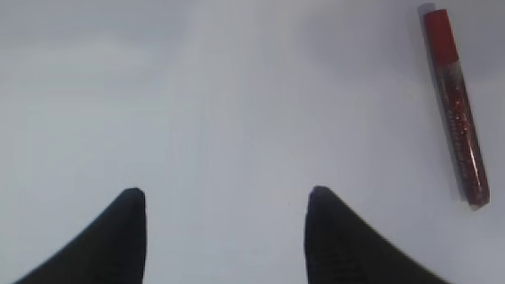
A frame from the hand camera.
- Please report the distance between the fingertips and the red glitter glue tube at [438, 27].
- Estimated at 20.7 cm.
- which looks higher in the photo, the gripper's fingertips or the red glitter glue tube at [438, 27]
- In the photo, the red glitter glue tube at [438, 27] appears higher than the gripper's fingertips.
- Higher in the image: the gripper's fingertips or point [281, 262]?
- The gripper's fingertips are higher in the image.
